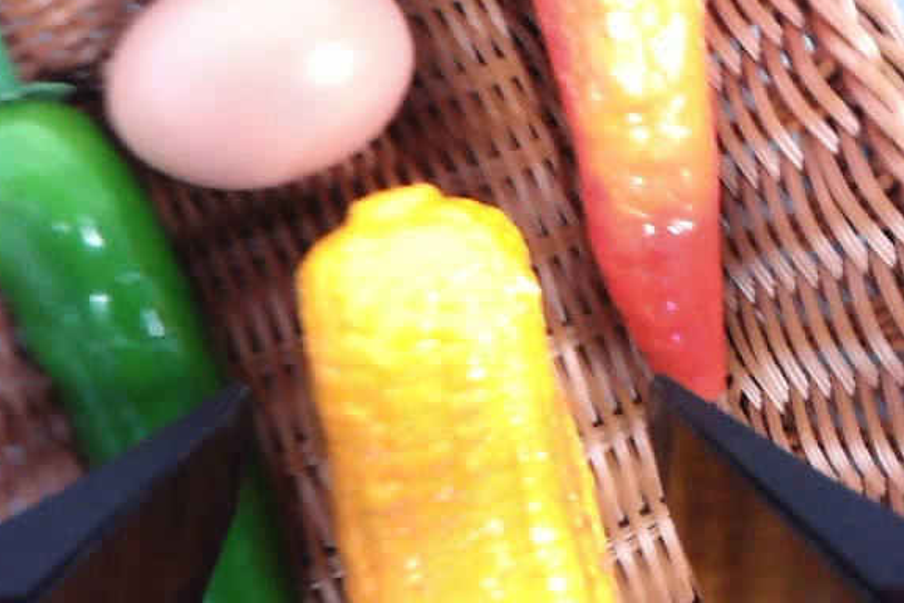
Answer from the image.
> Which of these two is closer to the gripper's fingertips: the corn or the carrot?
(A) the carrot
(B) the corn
(B) the corn
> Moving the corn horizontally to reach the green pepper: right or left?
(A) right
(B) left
(B) left
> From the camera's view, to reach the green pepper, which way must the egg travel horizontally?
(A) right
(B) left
(B) left
